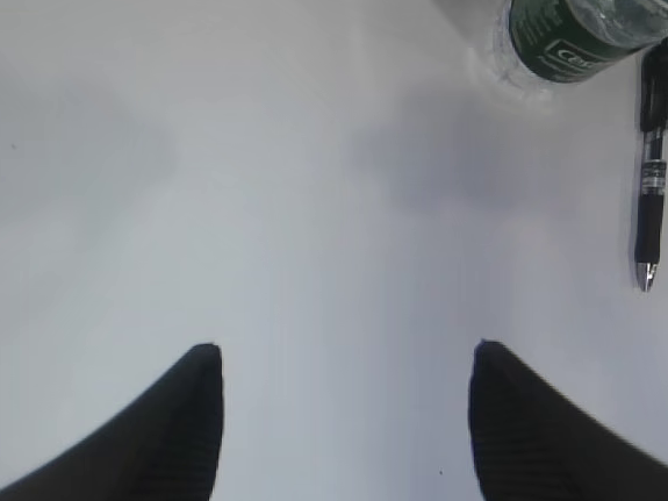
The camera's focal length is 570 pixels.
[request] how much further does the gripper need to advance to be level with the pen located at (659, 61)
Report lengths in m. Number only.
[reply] 0.236
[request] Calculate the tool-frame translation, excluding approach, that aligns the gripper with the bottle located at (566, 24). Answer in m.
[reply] right: 0.096, then up: 0.068
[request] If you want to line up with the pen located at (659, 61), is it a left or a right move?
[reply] right
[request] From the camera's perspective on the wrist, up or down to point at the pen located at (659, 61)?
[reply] up
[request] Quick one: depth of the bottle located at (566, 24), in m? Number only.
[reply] 0.250
